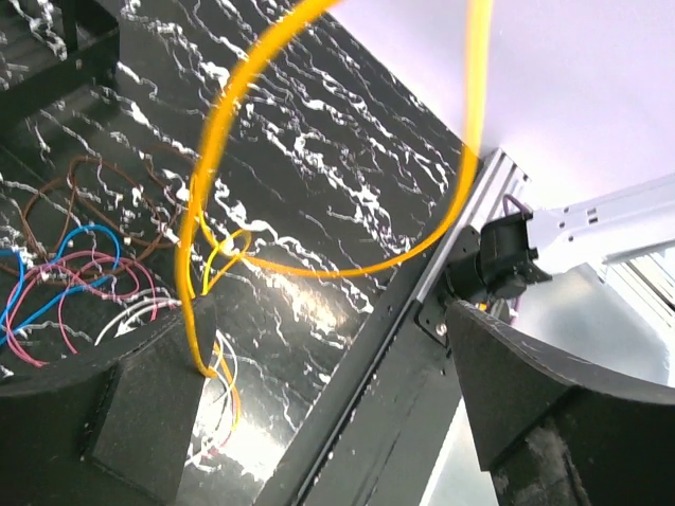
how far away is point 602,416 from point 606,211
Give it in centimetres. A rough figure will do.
Around 42 centimetres.
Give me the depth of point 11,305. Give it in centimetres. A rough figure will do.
Roughly 35 centimetres.
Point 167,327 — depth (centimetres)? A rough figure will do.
Its depth is about 11 centimetres.
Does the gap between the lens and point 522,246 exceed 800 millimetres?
No.
